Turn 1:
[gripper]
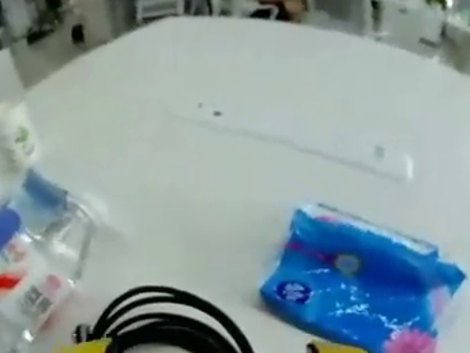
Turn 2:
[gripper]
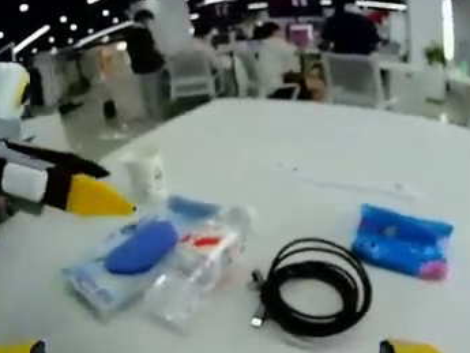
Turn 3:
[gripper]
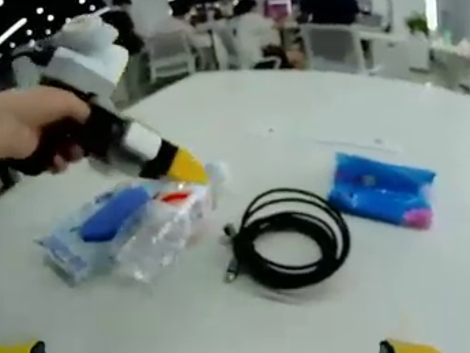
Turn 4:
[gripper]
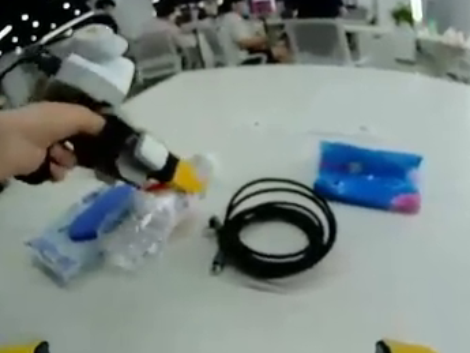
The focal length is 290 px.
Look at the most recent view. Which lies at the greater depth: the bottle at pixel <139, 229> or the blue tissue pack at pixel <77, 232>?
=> The blue tissue pack
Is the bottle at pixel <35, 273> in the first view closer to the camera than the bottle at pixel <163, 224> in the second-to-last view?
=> Yes
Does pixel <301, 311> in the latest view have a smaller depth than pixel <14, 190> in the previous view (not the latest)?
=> Yes
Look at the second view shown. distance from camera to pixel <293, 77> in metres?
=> 2.504 metres
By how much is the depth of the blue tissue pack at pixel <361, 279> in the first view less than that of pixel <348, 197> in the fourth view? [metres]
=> 0.134 metres
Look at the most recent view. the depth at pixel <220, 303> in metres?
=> 0.220 metres
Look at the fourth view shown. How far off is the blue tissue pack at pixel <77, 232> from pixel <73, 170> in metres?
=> 0.235 metres
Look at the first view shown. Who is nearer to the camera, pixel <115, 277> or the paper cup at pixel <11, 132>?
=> Pixel <115, 277>
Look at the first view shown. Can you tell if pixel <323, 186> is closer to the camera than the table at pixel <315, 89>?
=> Yes
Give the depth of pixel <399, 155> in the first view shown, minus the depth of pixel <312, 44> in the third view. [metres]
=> -1.599 metres
